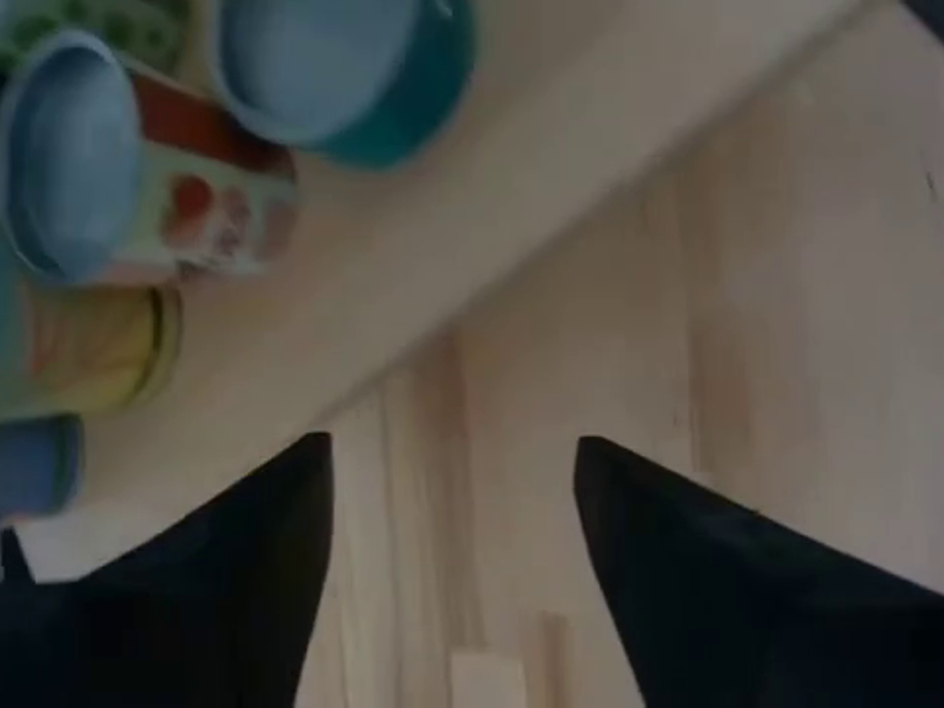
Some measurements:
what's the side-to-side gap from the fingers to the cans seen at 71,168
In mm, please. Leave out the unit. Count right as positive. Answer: -100
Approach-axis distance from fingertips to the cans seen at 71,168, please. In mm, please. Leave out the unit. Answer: 79
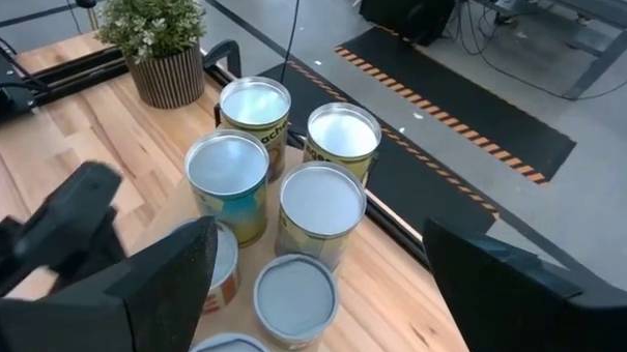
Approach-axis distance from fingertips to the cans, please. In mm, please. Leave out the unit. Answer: 139
